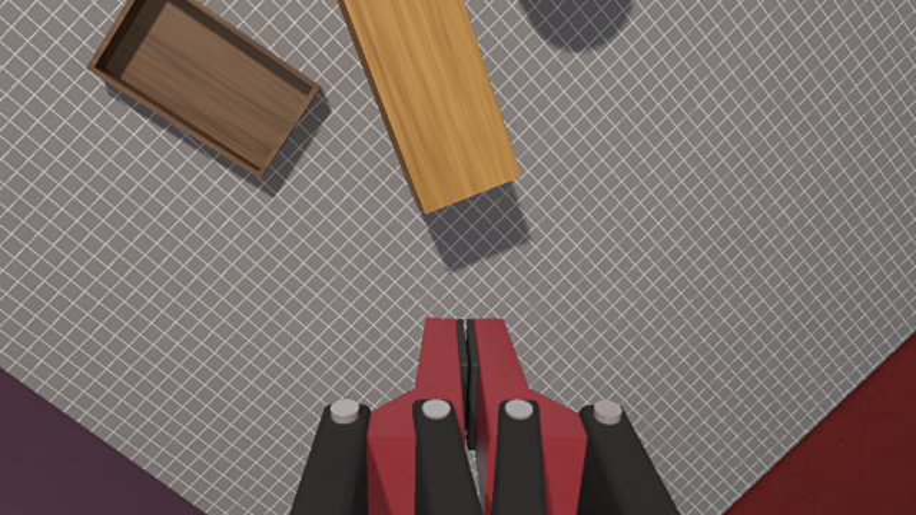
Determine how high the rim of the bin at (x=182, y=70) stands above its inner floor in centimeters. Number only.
2.0
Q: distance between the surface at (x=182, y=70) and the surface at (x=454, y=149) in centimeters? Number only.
18.4
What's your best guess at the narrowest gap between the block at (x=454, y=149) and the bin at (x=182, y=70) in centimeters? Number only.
3.0
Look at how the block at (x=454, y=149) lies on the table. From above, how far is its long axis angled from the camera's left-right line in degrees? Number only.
70
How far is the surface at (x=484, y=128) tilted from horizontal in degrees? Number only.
0
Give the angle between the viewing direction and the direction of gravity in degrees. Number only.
17
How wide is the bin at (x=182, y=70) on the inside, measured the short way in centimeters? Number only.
6.4
